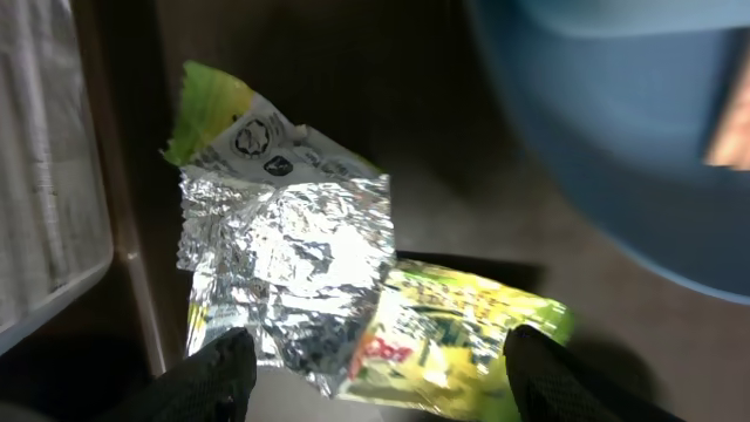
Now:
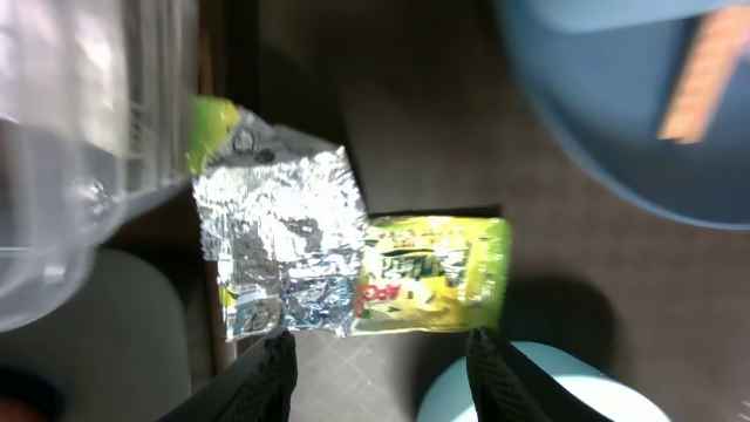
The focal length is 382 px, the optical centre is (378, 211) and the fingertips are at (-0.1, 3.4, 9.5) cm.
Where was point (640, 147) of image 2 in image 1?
[680, 175]
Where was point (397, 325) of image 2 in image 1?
[397, 396]
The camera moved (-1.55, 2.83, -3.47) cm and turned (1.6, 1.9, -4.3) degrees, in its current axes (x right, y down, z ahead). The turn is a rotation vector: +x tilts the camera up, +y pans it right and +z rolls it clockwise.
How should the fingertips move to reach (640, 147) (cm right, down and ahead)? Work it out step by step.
Same point in image 1: (680, 175)
Lens distortion: small
With the camera's turn undone = (680, 175) rotated by (-1.6, -1.9, 4.3) degrees = (661, 208)
Parallax in y = 208 - 147 = 61 px
Pixels from centre = 208 - 211 = -3 px
Depth = (focal length * move down - pixels from centre * move ahead) / parallax = (382 * 2.83 - (-3) * (-3.47)) / 61 = (1081.06 - 10.41) / 61 = 1070.65 / 61 = 17.6 cm
Right of the camera ≈ 12.3 cm
Down from the camera ≈ -3.0 cm
Offset = (right, down, depth) - fingertips = (12.3, -3.0, 17.6) - (-0.1, 3.4, 9.5) = (12.4, -6.4, 8.1) cm
Between the fingers? no
